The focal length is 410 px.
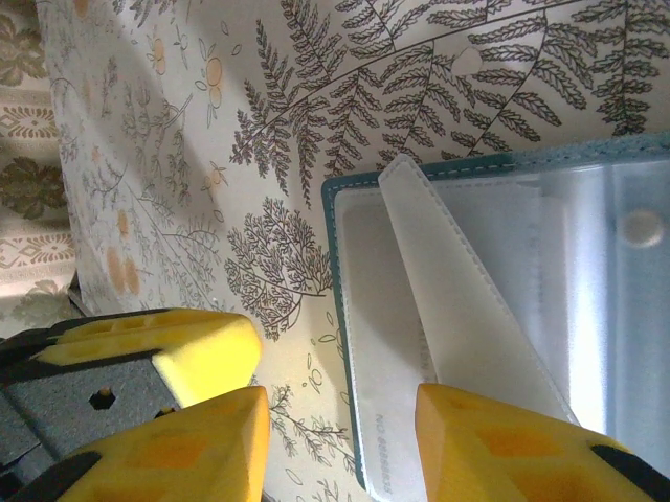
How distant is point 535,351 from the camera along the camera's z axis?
0.08 m

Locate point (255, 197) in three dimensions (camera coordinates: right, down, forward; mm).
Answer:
(-32, -21, 162)

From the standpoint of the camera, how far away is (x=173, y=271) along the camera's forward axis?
0.24m

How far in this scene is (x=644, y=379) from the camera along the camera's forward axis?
0.229 ft

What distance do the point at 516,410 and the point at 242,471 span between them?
51 mm

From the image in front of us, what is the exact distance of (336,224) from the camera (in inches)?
4.51

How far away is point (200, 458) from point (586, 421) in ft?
0.23

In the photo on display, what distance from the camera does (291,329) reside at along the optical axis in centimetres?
16.0

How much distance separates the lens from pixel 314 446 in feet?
0.53

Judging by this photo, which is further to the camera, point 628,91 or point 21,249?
point 21,249

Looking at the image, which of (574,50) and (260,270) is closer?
(574,50)

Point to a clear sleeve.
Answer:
(461, 303)

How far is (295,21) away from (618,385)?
5.08 inches

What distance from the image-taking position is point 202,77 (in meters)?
0.18

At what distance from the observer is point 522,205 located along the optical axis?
0.08m

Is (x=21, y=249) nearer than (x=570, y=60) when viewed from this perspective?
No

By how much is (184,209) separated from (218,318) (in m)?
0.09

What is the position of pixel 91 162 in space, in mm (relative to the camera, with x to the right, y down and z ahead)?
(-197, -70, 324)
